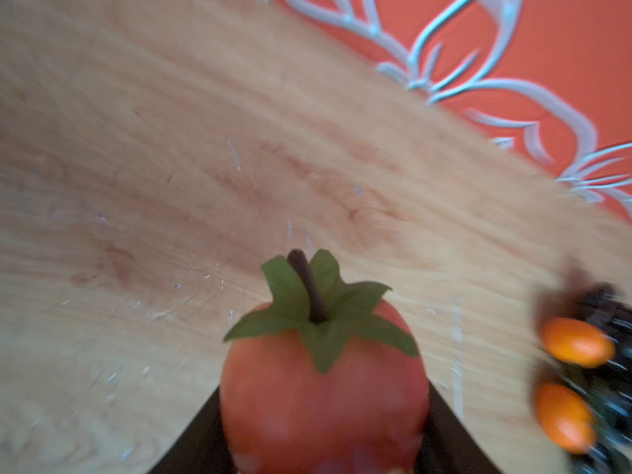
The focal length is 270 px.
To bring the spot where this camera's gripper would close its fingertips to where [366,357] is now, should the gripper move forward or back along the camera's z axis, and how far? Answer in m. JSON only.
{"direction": "back", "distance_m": 0.030}

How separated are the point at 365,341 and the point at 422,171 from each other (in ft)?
0.727

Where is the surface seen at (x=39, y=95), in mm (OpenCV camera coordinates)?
(-169, -81, 165)

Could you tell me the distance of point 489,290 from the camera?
24.7cm

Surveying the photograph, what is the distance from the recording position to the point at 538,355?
0.250 metres

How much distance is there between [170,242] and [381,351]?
0.152m

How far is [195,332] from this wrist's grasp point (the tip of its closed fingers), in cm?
10.3

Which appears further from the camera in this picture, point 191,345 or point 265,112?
point 265,112

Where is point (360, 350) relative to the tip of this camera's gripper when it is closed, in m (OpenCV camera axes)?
(0.009, -0.022, -0.030)

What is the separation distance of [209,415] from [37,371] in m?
0.135

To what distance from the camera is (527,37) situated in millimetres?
207

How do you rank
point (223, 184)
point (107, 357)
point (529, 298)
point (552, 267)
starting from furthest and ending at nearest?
point (552, 267) → point (529, 298) → point (223, 184) → point (107, 357)

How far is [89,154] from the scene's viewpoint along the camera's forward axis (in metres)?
0.167

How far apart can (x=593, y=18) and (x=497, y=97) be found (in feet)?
0.258

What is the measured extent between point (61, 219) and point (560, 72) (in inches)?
15.26

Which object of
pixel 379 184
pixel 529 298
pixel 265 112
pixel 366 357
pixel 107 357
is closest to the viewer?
pixel 366 357

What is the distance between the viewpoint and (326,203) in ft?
0.696

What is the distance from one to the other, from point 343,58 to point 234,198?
0.169 meters

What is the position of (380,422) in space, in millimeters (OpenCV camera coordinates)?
(15, 40, 62)

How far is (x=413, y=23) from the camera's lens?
222 millimetres

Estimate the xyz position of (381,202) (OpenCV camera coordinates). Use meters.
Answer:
(0.058, -0.029, 0.229)

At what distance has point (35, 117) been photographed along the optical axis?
6.37 inches

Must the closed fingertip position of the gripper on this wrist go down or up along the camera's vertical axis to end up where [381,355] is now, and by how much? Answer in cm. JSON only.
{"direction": "up", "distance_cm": 2.0}

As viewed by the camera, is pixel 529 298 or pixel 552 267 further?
pixel 552 267

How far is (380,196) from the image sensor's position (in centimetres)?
23.0

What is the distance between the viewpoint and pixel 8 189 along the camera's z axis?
0.497 feet

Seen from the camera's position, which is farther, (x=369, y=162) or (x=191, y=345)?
(x=369, y=162)
